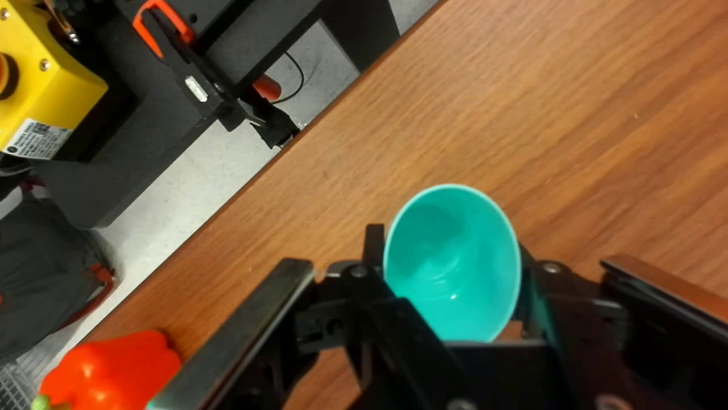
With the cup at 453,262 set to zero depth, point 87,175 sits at 136 millimeters.
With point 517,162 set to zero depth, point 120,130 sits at 86 millimeters.
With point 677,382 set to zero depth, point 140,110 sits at 205 millimeters.
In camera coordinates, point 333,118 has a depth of 237 millimeters.
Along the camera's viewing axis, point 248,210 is 244 millimeters out.
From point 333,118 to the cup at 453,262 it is 108 millimeters.
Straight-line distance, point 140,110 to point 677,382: 339 millimeters.
